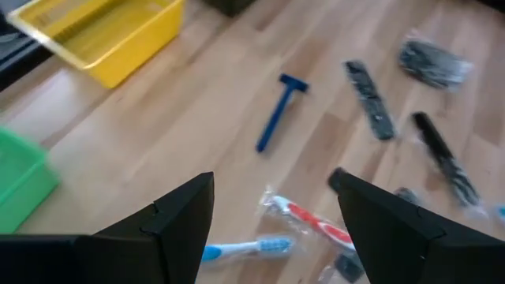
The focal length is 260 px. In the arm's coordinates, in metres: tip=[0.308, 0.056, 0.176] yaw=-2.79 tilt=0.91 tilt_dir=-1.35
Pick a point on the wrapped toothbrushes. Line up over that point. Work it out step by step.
Wrapped toothbrushes: pixel (307, 218)
Spot straight below the gripper: (237, 250)
Error right in the picture ≈ 0.071 m
Error up in the picture ≈ 0.033 m
Picture right, in the arm's axes = (cos(yaw), sin(yaw)) = (cos(-2.79), sin(-2.79)) = (-0.939, -0.344)
Picture up, in the arm's axes = (-sin(yaw), cos(yaw)) = (0.344, -0.939)
Move = error right × picture right + error up × picture up = 0.071 × (-0.939, -0.344) + 0.033 × (0.344, -0.939) = (-0.055, -0.055) m
Target = tip + move = (0.308, 0.056) + (-0.055, -0.055) = (0.253, 0.001) m
Distance to move = √((-0.055)² + (-0.055)²) = 0.078 m
Lined up before moving (within 0.02 m)? 0.078 ≥ 0.02, so no
